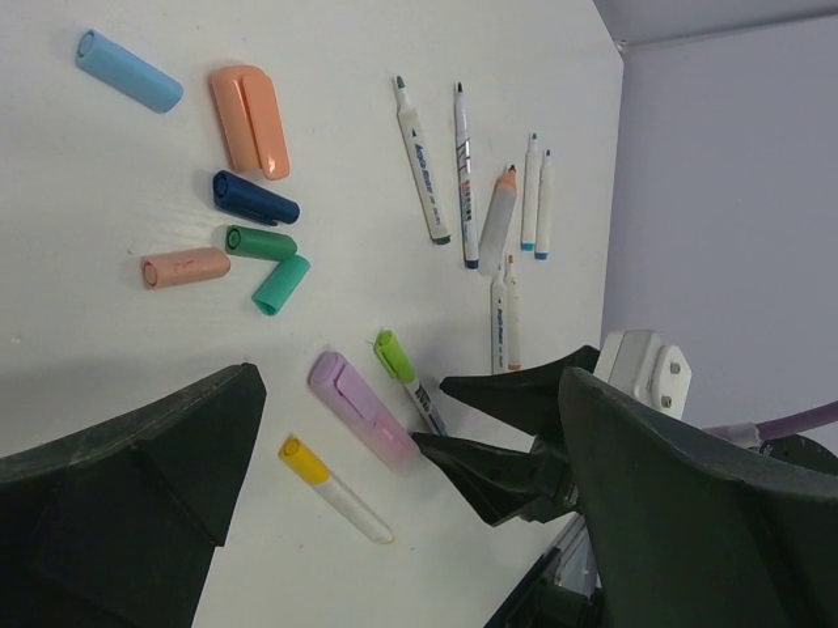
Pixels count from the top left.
Q: If this photo were printed mirror-reversed across a two-page spread, which page would the blue cap at column 237, row 196 be on, left or right?
A: Right
Q: If the gripper is at the image centre, which way, left or right, must it move in the image to get away from the blue cap at column 237, row 196?
A: Right
